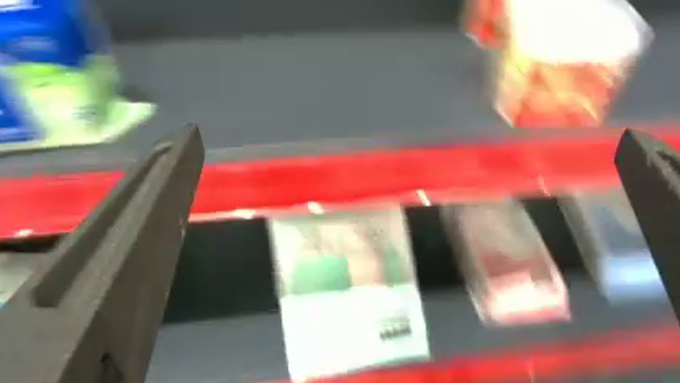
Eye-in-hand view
Of the spot at pixel (195, 15) and the spot at pixel (572, 46), which sits deeper in the scene?
Answer: spot at pixel (195, 15)
Of the spot at pixel (284, 190) and the spot at pixel (330, 38), which sits deeper in the scene?
Answer: spot at pixel (330, 38)
Of the spot at pixel (553, 262) and the spot at pixel (577, 63), which sits deeper in the scene?
Answer: spot at pixel (553, 262)
Camera distance of the spot at pixel (394, 81), in cm? Number only.
Answer: 41.5
How far off is the spot at pixel (553, 262) from the spot at pixel (284, 190), in cm? Number only.
Answer: 51.0
How far from the spot at pixel (394, 81) is the spot at pixel (572, 46), in cm? Number only.
Answer: 13.7
I'm wondering how far the spot at pixel (330, 38) is from the spot at pixel (577, 63). [cm] Number only.
Answer: 20.6
